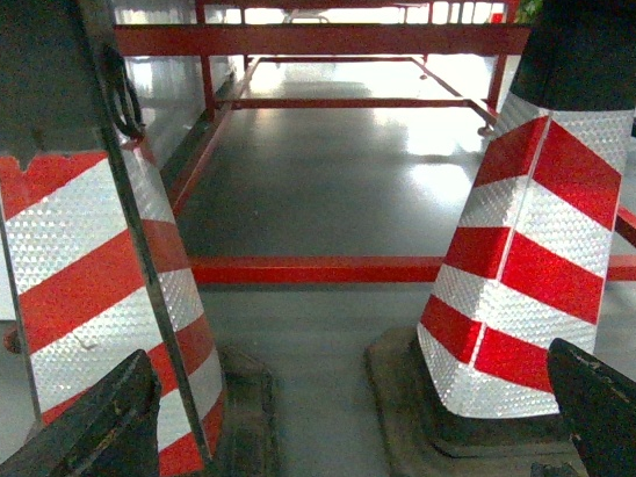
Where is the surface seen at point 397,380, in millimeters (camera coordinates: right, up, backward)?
(136, -244, -799)

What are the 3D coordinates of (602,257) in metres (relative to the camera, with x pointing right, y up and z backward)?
(0.345, -0.023, -0.571)

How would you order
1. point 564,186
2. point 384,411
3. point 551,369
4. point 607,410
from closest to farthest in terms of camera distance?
point 607,410, point 551,369, point 564,186, point 384,411

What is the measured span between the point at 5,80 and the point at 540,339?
25.31 inches

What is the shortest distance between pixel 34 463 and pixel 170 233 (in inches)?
18.61

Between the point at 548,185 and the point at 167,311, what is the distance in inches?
17.24

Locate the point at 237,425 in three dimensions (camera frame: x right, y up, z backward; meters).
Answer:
(-0.119, -0.276, -0.677)

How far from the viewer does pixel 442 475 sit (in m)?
0.645

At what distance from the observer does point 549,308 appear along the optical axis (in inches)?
23.27

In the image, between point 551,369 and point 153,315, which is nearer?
point 551,369

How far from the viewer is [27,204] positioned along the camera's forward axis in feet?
1.374

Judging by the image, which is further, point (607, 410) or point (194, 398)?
point (194, 398)

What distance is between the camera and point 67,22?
37.7 cm

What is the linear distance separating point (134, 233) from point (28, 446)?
388 millimetres

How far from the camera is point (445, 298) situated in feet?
2.306

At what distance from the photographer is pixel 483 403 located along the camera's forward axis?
0.638 metres

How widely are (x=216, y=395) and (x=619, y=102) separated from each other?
1.941ft

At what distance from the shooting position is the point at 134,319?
468 mm

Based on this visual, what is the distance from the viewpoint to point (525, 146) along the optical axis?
530 mm

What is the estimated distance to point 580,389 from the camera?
0.089 m

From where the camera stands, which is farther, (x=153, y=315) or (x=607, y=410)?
(x=153, y=315)

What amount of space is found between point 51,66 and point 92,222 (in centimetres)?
13.4

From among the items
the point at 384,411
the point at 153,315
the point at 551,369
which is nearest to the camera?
the point at 551,369
